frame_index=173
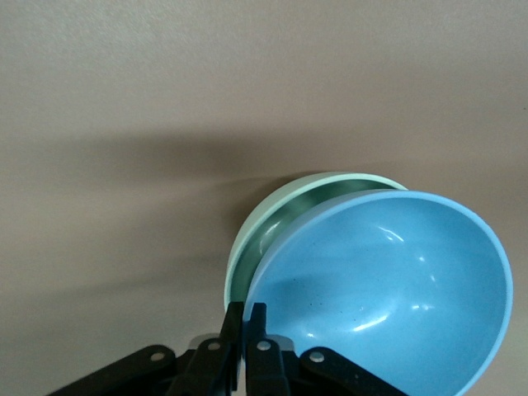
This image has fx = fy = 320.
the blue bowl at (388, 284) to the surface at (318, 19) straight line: 160 mm.
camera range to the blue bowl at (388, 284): 179 mm.
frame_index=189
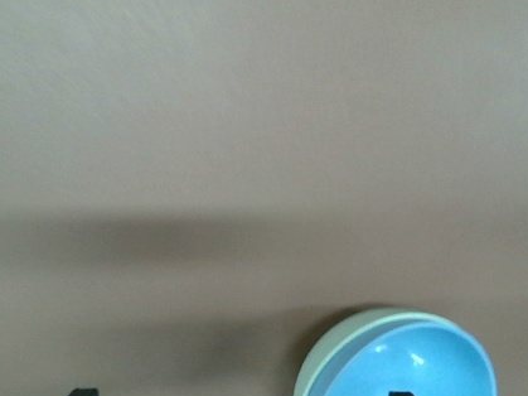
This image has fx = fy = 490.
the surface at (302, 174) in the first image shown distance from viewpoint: 221 mm.
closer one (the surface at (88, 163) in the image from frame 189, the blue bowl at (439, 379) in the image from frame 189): The surface at (88, 163) in the image from frame 189.
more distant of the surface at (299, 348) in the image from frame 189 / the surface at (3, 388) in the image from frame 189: The surface at (299, 348) in the image from frame 189.
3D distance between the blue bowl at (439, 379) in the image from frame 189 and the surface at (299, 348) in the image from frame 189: 103 mm.
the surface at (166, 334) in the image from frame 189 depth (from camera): 312 mm.
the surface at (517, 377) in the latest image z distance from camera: 395 mm.
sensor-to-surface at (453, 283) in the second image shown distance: 364 mm.
